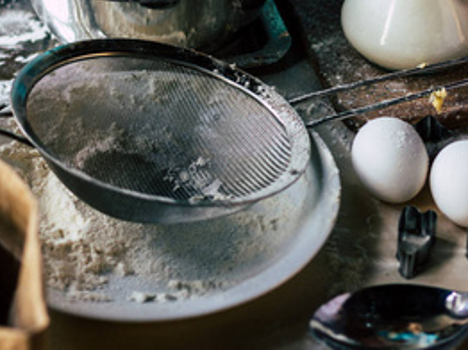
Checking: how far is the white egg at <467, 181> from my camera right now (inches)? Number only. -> 30.6
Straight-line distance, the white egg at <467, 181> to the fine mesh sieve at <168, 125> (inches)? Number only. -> 8.0
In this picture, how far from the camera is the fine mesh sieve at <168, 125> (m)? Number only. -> 0.834
